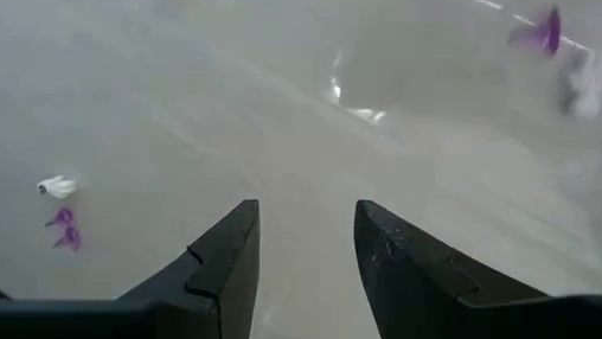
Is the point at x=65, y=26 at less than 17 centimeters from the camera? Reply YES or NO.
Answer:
NO.
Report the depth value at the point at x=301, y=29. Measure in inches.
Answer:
9.4 inches.
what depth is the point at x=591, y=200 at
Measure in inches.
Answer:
8.9 inches.
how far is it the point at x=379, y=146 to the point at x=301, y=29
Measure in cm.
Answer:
8.9 centimeters.
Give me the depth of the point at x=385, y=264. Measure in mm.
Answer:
88 millimeters.
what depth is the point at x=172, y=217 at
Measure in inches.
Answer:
12.3 inches.
